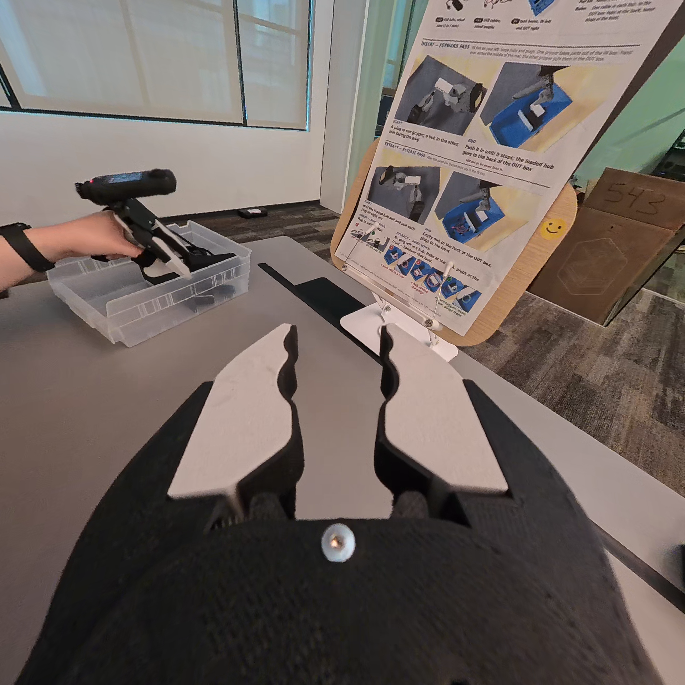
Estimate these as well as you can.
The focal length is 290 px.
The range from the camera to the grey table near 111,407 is 0.411 meters.
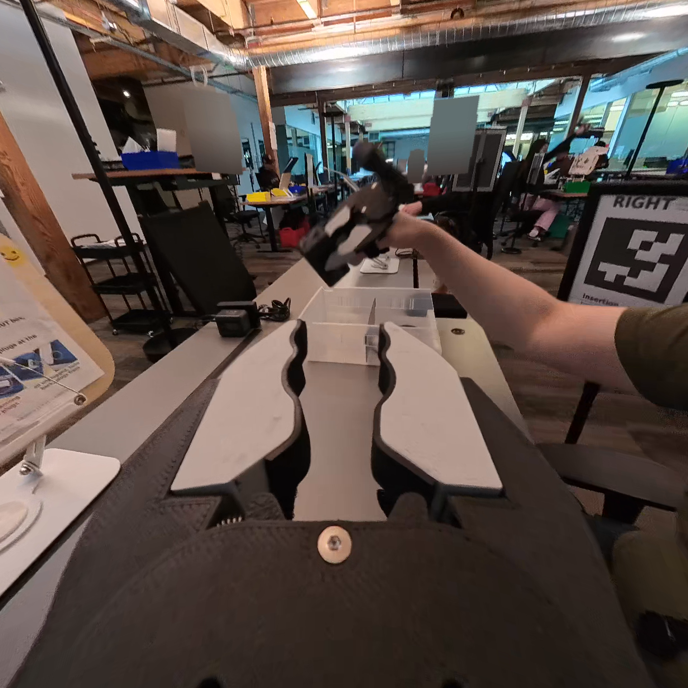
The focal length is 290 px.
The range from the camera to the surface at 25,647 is 0.263 meters.
